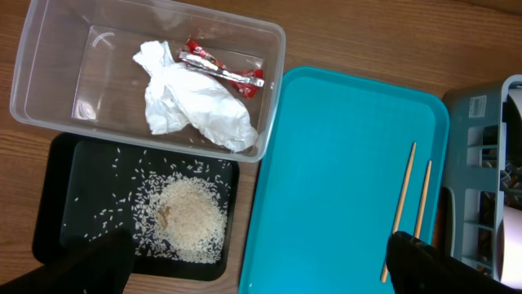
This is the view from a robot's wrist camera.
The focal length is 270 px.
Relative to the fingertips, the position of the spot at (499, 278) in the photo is lower.
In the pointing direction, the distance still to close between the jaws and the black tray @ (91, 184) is 269 mm.
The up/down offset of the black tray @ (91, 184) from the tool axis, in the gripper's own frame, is 159 mm down.
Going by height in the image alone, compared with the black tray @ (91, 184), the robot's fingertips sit lower.
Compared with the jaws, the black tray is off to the left.
